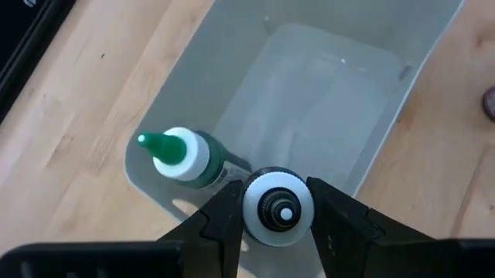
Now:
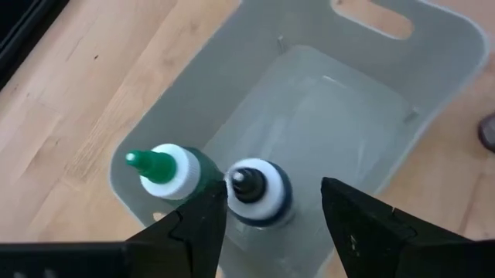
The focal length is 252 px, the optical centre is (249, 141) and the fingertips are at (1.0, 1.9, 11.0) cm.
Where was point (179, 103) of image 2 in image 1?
[181, 90]
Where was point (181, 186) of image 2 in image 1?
[191, 167]
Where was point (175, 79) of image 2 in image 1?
[174, 66]
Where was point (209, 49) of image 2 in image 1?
[203, 35]
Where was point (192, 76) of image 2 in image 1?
[189, 63]
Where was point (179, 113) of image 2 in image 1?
[182, 99]
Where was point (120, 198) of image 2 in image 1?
[136, 185]
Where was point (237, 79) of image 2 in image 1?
[234, 63]
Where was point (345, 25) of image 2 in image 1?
out of view
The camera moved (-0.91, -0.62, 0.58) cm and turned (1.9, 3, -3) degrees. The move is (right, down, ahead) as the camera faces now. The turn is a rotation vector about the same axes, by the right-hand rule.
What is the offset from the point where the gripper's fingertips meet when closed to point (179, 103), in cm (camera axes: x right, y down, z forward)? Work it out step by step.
Same point in image 1: (181, 90)
Lens distortion: small, but there's too little parallax to triangulate reliably
Depth by eye ≈ 16.9 cm
Right of the camera = (x − centre x) × depth ÷ focal length = (179 − 249) × 16.9 ÷ 252 = -4.7 cm
Down from the camera = (y − centre y) × depth ÷ focal length = (103 − 141) × 16.9 ÷ 252 = -2.5 cm
From the fingertips = (right, down, depth) − fingertips = (-4.7, -2.5, 16.9) − (1.0, 1.9, 11.0) = (-5.7, -4.4, 5.9) cm
Between the fingers? no
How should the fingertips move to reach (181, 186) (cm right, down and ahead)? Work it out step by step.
Same point in image 1: (191, 167)
Lens distortion: small
Corrected for the turn = (191, 167) rotated by (-1.9, -3, 3) degrees = (175, 172)
Parallax in y = 172 − 186 = -14 px
Pixels from centre = 172 − 141 = 31 px
Depth = (focal length × move down − pixels from centre × move ahead) ÷ parallax = (252 × (-0.62) − 31 × 0.58) ÷ (-14) = (-156.24 − 17.98) ÷ (-14) = -174.22 ÷ (-14) = 12.4 cm
Right of the camera = (x − centre x) × depth ÷ focal length = (181 − 249) × 12.4 ÷ 252 = -3.3 cm
Down from the camera = (y − centre y) × depth ÷ focal length = (186 − 141) × 12.4 ÷ 252 = 2.2 cm
From the fingertips = (right, down, depth) − fingertips = (-3.3, 2.2, 12.4) − (1.0, 1.9, 11.0) = (-4.3, 0.3, 1.4) cm
Between the fingers? maybe
